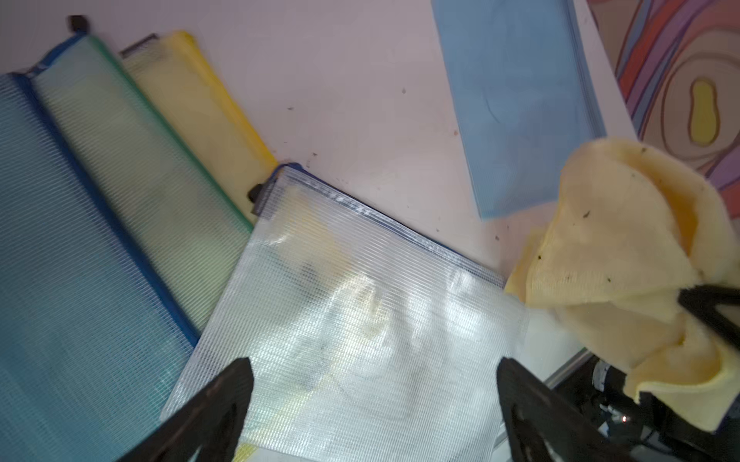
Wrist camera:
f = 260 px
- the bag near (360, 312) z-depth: 0.274 m
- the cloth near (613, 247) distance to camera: 0.220 m
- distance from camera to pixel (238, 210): 0.250 m
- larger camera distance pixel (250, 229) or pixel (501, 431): pixel (501, 431)
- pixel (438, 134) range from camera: 0.314 m
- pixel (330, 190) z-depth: 0.275 m
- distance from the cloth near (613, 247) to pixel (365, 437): 0.287 m
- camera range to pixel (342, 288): 0.271 m
